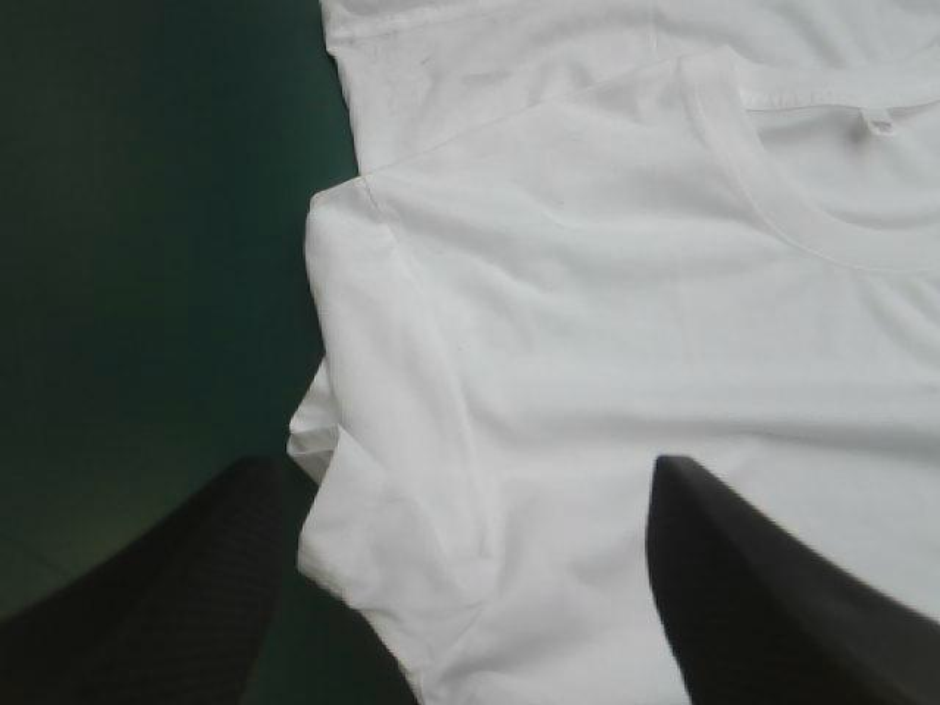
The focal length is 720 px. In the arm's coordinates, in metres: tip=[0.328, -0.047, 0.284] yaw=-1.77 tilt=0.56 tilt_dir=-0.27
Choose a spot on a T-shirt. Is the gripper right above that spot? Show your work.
T-shirt: pixel (588, 338)
Going straight down, the gripper lands at: (450, 479)
Error right in the image ≈ 0.063 m
Error up in the image ≈ 0.060 m
Image right, in the arm's axes = (cos(yaw), sin(yaw)) = (cos(-1.77), sin(-1.77)) = (-0.198, -0.980)
Image up, in the arm's axes = (-sin(yaw), cos(yaw)) = (0.980, -0.198)
Move = error right × image right + error up × image up = 0.063 × (-0.198, -0.980) + 0.060 × (0.980, -0.198) = (0.046, -0.074) m
Goal = tip + move = (0.328, -0.047) + (0.046, -0.074) = (0.374, -0.121) m
Length of the move = √(0.046² + (-0.074)²) = 0.087 m
Lined up (within 0.02 m)? 0.087 ≥ 0.02, so no
